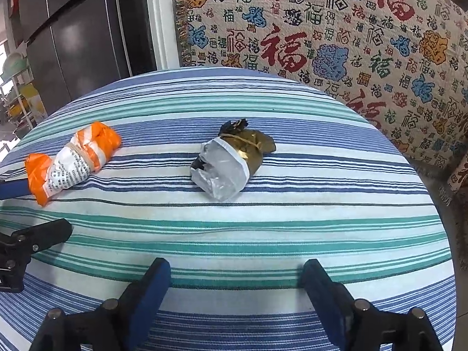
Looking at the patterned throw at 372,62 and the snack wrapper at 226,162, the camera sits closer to the snack wrapper.
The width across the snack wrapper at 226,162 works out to 0.035 m.
